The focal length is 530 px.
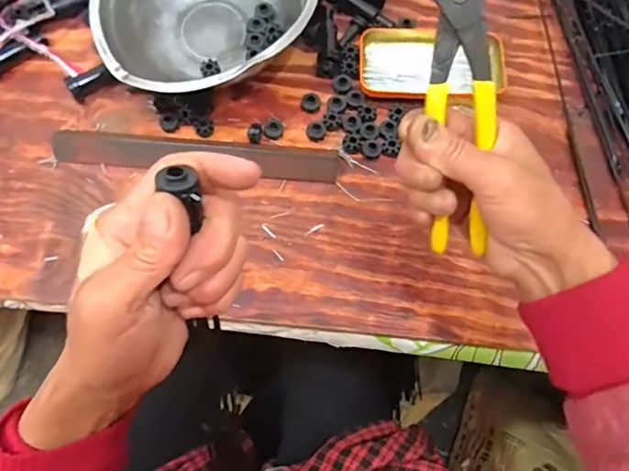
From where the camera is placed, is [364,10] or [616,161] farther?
[364,10]

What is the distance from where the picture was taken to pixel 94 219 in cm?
25.4

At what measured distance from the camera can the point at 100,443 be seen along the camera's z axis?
281mm

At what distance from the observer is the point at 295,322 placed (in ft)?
1.480

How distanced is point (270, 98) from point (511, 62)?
0.871 ft

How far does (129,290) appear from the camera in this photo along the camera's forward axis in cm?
22.9

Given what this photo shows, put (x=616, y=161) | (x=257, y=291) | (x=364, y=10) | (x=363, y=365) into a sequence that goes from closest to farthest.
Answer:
(x=257, y=291)
(x=616, y=161)
(x=364, y=10)
(x=363, y=365)

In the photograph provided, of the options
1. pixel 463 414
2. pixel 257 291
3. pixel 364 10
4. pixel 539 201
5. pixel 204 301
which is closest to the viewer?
pixel 204 301

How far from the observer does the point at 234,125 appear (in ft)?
1.729

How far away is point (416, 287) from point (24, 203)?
370mm

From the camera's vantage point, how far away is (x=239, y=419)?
0.817 m

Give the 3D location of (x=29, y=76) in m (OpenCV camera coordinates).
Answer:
(-0.294, -0.164, 0.545)

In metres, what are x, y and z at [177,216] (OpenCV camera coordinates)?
(-0.059, -0.008, 0.226)

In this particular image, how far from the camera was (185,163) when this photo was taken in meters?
0.240

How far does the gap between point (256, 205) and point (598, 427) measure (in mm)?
318

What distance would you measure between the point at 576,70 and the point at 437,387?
2.665 feet

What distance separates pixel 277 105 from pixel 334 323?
23.1 centimetres

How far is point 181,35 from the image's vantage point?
0.544 metres

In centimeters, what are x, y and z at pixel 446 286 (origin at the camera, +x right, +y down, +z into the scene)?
(11.6, 4.5, 46.5)

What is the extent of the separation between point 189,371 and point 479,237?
24.74 inches

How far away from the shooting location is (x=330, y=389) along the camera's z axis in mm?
632

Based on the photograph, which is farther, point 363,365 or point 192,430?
point 192,430

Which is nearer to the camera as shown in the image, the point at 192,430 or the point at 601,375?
the point at 601,375
